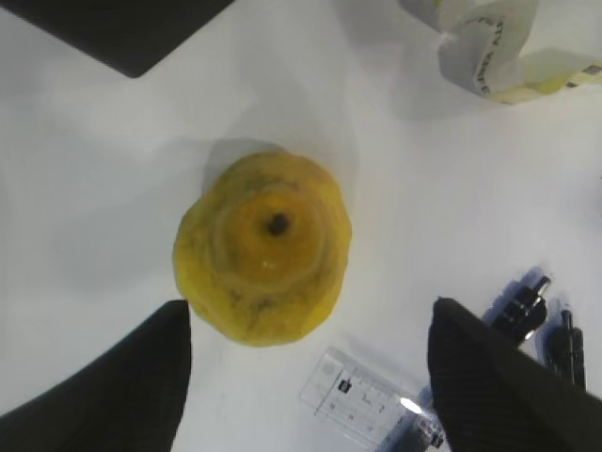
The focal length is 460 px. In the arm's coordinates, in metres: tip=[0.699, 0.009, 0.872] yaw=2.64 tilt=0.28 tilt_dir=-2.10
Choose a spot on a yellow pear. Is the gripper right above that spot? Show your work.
Yellow pear: at (261, 245)
Spot straight below the gripper: (307, 297)
Offset right in the picture ~ -0.013 m
Offset up in the picture ~ 0.021 m
Picture right, in the arm's axes = (cos(yaw), sin(yaw)) = (cos(2.64), sin(2.64)) = (-0.877, 0.481)
Picture up, in the arm's axes = (-sin(yaw), cos(yaw)) = (-0.481, -0.877)
Move = offset right * picture right + offset up * picture up = -0.013 * (-0.877, 0.481) + 0.021 * (-0.481, -0.877) = (0.001, -0.025) m
Goal = tip + move = (0.699, 0.009) + (0.001, -0.025) = (0.700, -0.016) m
Length of the move = sqrt(0.001**2 + (-0.025)**2) = 0.025 m
Lined up (within 0.02 m)? 0.025 >= 0.02, so no
